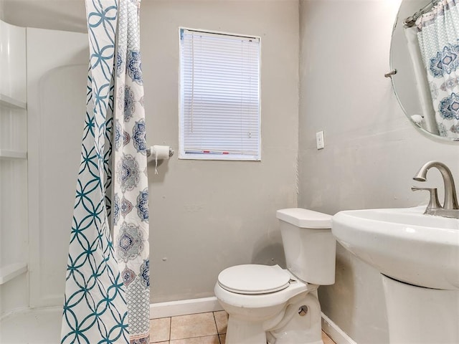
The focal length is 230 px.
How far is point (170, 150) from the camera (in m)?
1.431
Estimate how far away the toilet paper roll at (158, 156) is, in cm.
139.8
